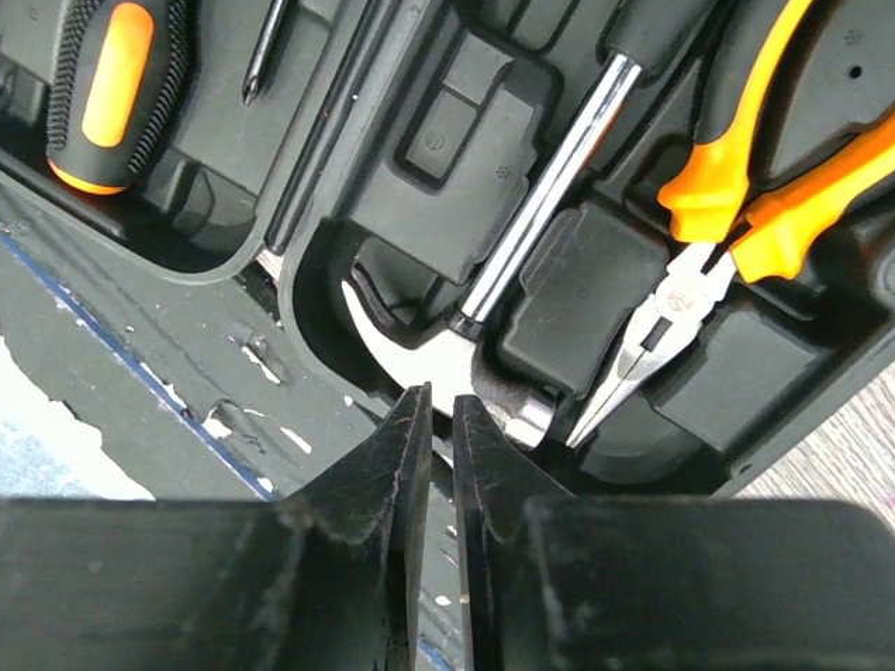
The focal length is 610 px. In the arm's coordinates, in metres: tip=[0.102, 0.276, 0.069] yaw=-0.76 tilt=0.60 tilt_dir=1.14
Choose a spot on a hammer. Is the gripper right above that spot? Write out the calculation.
Hammer: at (438, 358)
Going straight down, the gripper lands at: (465, 360)
Offset right in the image ≈ -0.008 m
Offset up in the image ≈ 0.001 m
Image right, in the arm's axes = (cos(yaw), sin(yaw)) = (cos(-0.76), sin(-0.76)) = (0.725, -0.689)
Image up, in the arm's axes = (-sin(yaw), cos(yaw)) = (0.689, 0.725)
Move = offset right × image right + offset up × image up = -0.008 × (0.725, -0.689) + 0.001 × (0.689, 0.725) = (-0.005, 0.006) m
Target = tip + move = (0.102, 0.276) + (-0.005, 0.006) = (0.097, 0.282) m
Distance to move = √((-0.005)² + 0.006²) = 0.008 m
Lined up (within 0.02 m)? 0.008 < 0.02, so yes
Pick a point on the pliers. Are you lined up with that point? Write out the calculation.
Pliers: at (783, 221)
Going straight down, the gripper lands at: (465, 360)
Offset right in the image ≈ 0.079 m
Offset up in the image ≈ 0.043 m
Image right, in the arm's axes = (cos(yaw), sin(yaw)) = (cos(-0.76), sin(-0.76)) = (0.725, -0.689)
Image up, in the arm's axes = (-sin(yaw), cos(yaw)) = (0.689, 0.725)
Move = offset right × image right + offset up × image up = 0.079 × (0.725, -0.689) + 0.043 × (0.689, 0.725) = (0.087, -0.023) m
Target = tip + move = (0.102, 0.276) + (0.087, -0.023) = (0.189, 0.253) m
Distance to move = √(0.087² + (-0.023)²) = 0.090 m
Lined up (within 0.02 m)? 0.090 ≥ 0.02, so no
